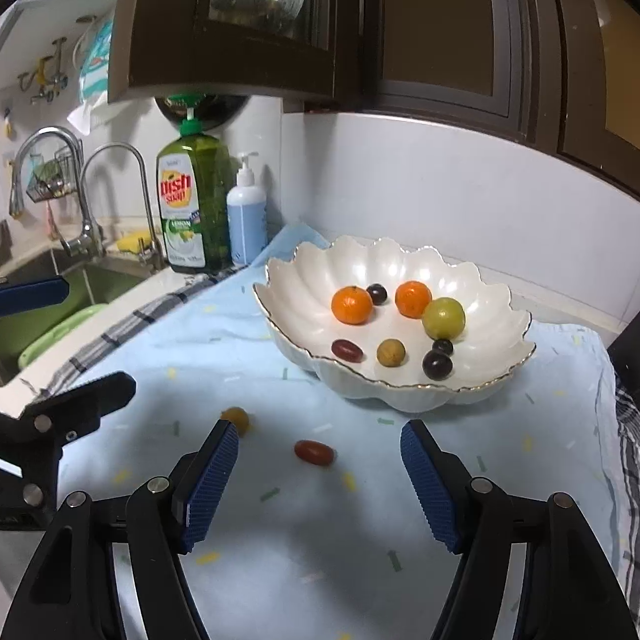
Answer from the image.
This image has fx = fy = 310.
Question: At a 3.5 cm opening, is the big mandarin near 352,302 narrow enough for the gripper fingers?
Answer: No

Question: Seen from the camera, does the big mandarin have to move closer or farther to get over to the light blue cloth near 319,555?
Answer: Closer

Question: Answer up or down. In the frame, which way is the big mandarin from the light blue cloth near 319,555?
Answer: Up

